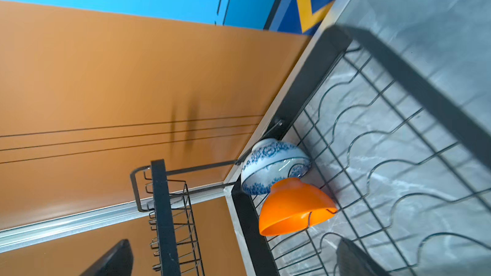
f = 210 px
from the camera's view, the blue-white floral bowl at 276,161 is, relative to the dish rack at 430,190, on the left.
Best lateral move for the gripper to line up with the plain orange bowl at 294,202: right.
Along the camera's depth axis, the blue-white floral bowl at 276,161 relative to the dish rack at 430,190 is farther.
